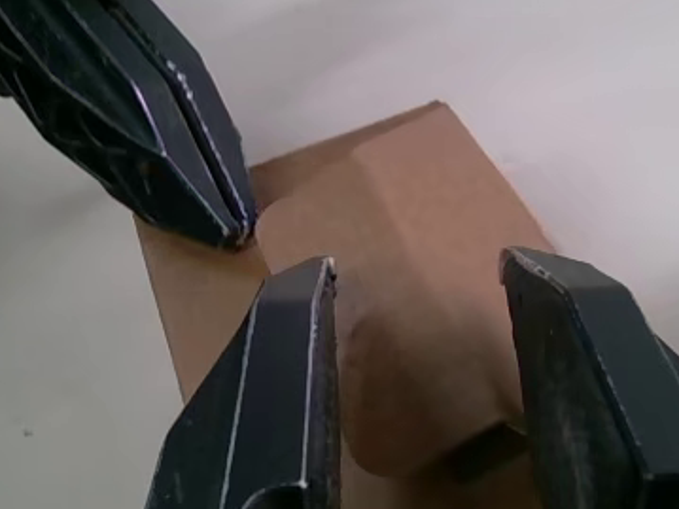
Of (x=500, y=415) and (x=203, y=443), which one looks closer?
(x=203, y=443)

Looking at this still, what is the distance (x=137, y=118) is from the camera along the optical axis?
0.12 m

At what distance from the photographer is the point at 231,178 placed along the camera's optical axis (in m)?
0.12

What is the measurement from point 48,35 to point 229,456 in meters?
0.09

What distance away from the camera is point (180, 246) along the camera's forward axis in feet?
0.43

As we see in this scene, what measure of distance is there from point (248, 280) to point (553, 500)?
0.06 m

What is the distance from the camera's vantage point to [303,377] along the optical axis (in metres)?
0.07

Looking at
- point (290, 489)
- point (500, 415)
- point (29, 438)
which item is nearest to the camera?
point (290, 489)

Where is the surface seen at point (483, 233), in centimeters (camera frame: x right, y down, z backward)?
(2.4, -0.3, -12.2)

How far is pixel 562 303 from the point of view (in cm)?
7.7

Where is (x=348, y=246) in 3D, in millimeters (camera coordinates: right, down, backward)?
(2, -1, -121)

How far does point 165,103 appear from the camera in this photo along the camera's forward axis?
0.12 meters

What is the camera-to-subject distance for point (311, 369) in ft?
0.23

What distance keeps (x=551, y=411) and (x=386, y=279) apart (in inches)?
1.72

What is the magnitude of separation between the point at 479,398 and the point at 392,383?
1.3 centimetres

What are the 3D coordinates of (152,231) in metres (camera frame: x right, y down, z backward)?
(-0.034, -0.004, -0.137)

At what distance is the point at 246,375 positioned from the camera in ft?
0.23

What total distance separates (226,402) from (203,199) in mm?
56

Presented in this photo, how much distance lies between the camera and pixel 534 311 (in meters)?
0.09

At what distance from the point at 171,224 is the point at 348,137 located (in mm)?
37

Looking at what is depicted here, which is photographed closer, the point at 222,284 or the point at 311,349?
the point at 311,349

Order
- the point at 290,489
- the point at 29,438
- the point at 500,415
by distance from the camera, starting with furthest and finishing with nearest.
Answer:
the point at 29,438, the point at 500,415, the point at 290,489

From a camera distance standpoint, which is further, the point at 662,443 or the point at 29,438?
the point at 29,438
